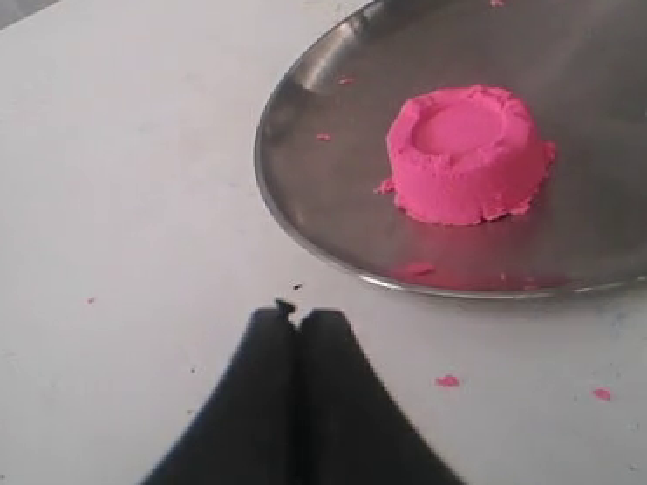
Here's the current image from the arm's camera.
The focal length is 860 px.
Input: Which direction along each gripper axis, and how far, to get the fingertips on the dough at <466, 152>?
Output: right by 2.8 inches / down by 2.1 inches / forward by 8.8 inches
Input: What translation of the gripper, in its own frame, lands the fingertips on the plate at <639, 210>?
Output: right by 5.2 inches / down by 2.7 inches / forward by 7.9 inches
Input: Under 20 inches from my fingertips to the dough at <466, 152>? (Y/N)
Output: Y
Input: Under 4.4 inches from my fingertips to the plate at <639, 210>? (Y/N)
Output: N
